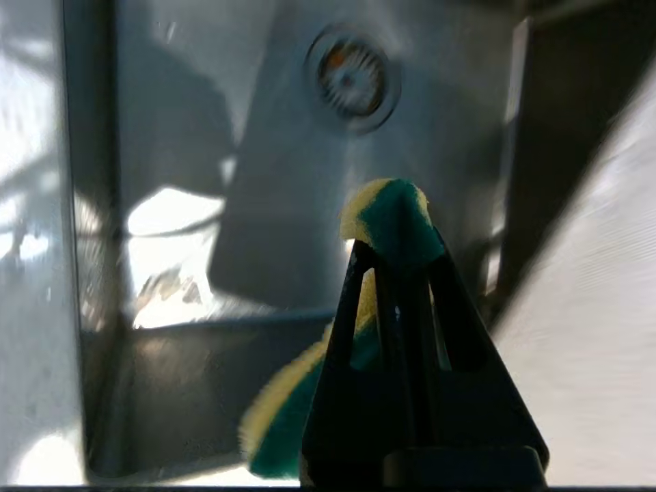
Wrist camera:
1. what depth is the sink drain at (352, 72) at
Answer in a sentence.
The sink drain at (352, 72) lies at roughly 490 mm from the camera.
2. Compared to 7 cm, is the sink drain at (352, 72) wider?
yes
